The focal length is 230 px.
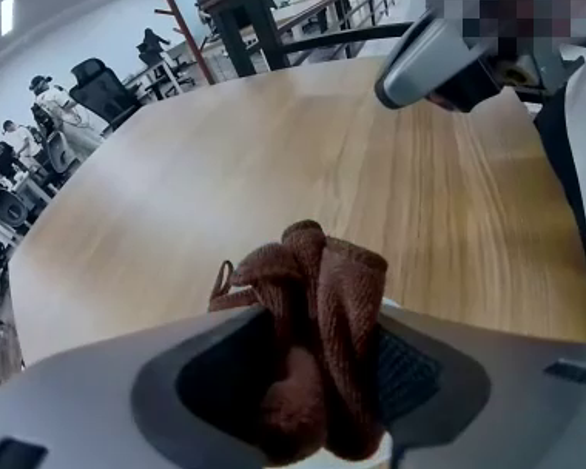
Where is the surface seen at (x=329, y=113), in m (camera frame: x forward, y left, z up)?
(0.283, -0.049, 0.163)

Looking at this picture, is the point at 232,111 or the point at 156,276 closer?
the point at 156,276

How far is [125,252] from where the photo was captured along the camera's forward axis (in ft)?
0.92

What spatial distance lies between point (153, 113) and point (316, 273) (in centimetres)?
83.2

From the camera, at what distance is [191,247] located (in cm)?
23.7

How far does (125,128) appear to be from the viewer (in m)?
0.67

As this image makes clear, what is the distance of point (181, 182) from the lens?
0.32 m

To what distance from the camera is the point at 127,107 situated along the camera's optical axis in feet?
4.63

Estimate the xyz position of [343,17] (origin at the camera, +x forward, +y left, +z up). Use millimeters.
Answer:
(1055, -308, 1355)

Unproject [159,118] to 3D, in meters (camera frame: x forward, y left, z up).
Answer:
(0.578, 0.400, 0.327)

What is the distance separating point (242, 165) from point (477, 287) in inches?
10.59

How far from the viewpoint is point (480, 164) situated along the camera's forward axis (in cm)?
15.8

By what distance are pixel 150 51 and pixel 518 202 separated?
3945mm

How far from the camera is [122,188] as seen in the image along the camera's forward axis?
382 millimetres

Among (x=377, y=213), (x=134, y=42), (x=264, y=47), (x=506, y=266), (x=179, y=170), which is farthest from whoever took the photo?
(x=134, y=42)

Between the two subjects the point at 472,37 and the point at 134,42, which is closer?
the point at 472,37

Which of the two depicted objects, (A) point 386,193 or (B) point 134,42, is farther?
(B) point 134,42

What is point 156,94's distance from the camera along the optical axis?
4.825 feet

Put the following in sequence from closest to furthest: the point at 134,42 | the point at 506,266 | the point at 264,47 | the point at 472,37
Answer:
the point at 472,37
the point at 506,266
the point at 264,47
the point at 134,42

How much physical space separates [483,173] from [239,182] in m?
0.25

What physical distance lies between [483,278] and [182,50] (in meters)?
4.29

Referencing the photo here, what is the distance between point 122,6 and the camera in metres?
2.23

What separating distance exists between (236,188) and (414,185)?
18.8cm
